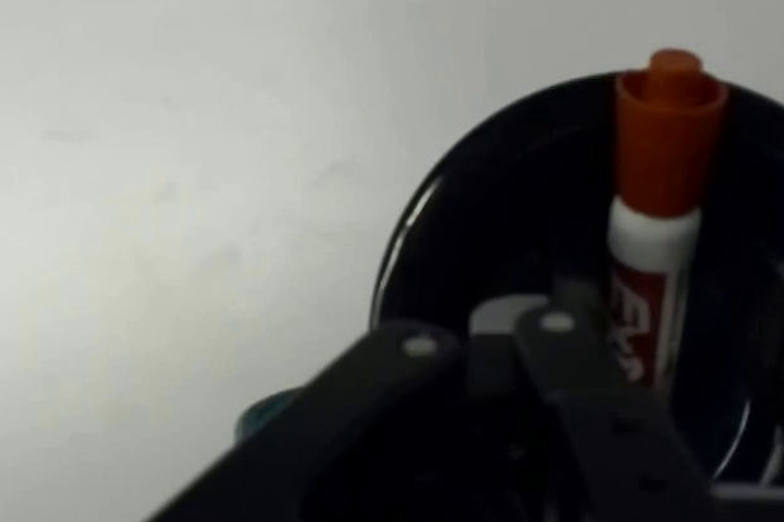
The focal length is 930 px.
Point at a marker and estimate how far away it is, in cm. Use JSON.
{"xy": [670, 96], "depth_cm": 16.0}
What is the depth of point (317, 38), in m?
0.276
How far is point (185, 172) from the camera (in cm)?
26.5
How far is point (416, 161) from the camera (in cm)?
26.8
